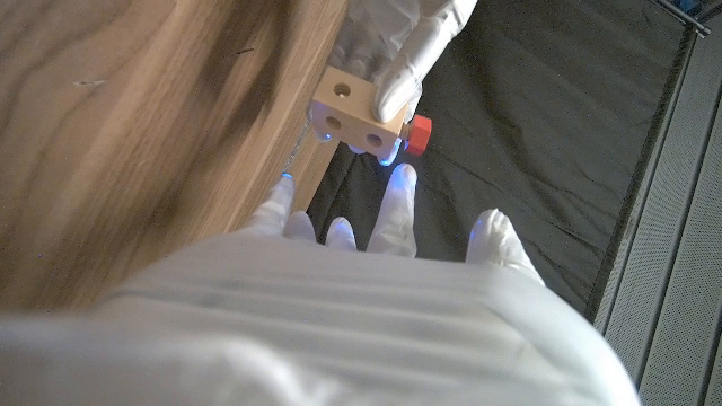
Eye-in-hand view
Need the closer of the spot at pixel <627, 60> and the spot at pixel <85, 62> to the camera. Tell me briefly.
Pretty sure it's the spot at pixel <85, 62>.
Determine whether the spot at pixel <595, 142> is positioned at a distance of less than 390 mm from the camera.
No.
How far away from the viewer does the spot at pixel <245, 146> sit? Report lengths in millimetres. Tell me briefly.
Depth: 268 mm.
